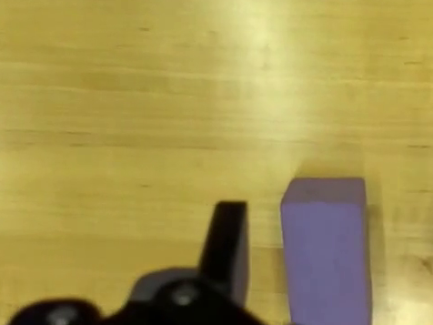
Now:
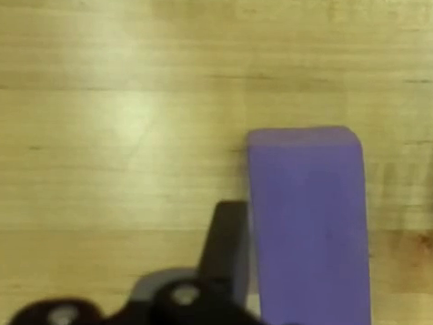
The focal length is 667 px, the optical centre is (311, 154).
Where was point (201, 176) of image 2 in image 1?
[258, 209]
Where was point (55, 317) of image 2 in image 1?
on the gripper
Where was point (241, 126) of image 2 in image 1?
[288, 175]
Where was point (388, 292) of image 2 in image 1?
[399, 301]
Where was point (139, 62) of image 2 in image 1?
[214, 129]
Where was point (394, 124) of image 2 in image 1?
[401, 177]
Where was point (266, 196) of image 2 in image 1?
[293, 237]
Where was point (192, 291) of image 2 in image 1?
on the gripper
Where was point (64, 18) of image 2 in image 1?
[163, 99]
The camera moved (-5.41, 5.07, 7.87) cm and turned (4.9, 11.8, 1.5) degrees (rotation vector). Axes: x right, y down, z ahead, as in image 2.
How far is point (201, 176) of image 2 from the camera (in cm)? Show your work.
Match in image 1: (258, 209)
Lens distortion: small
Without the rotation = (258, 209) rotated by (-4.9, -11.8, -1.5) degrees = (116, 274)
Shift in y = 274 - 176 = 98 px
Pixels from centre = 274 - 154 = 120 px
Depth = (focal length * move down - pixels from centre * move ahead) / shift = (667 * 5.07 - 120 * 7.87) / 98 = (3381.69 - 944.4) / 98 = 2437.29 / 98 = 24.9 cm
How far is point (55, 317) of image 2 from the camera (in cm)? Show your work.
Match in image 1: it moves with the camera, so can't triangulate
Depth by eye: about 10.3 cm
